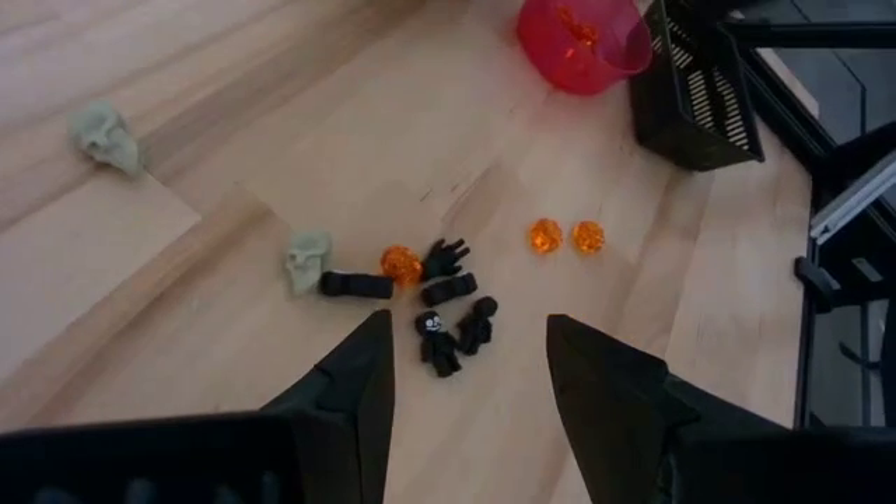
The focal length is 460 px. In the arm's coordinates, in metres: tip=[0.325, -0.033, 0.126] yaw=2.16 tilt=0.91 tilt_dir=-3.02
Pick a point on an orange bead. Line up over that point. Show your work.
Orange bead: pixel (546, 235)
Where the gripper would land: (332, 399)
Gap right in the image ≈ 0.128 m
Gap up in the image ≈ 0.113 m
Image right, in the arm's axes = (cos(yaw), sin(yaw)) = (cos(2.16), sin(2.16)) = (-0.556, 0.831)
Image up, in the arm's axes = (-sin(yaw), cos(yaw)) = (-0.831, -0.556)
Move = gap right × image right + gap up × image up = 0.128 × (-0.556, 0.831) + 0.113 × (-0.831, -0.556) = (-0.165, 0.044) m
Goal = tip + move = (0.325, -0.033) + (-0.165, 0.044) = (0.160, 0.011) m
Distance to move = √((-0.165)² + 0.044²) = 0.171 m
Lined up before moving (within 0.02 m)? 0.171 ≥ 0.02, so no
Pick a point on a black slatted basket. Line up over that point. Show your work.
Black slatted basket: pixel (695, 123)
Where the gripper would land: (332, 399)
Gap right in the image ≈ 0.252 m
Gap up in the image ≈ 0.222 m
Image right, in the arm's axes = (cos(yaw), sin(yaw)) = (cos(2.16), sin(2.16)) = (-0.556, 0.831)
Image up, in the arm's axes = (-sin(yaw), cos(yaw)) = (-0.831, -0.556)
Move = gap right × image right + gap up × image up = 0.252 × (-0.556, 0.831) + 0.222 × (-0.831, -0.556) = (-0.325, 0.086) m
Goal = tip + move = (0.325, -0.033) + (-0.325, 0.086) = (0.000, 0.053) m
Distance to move = √((-0.325)² + 0.086²) = 0.336 m
Lined up before moving (within 0.02 m)? 0.336 ≥ 0.02, so no
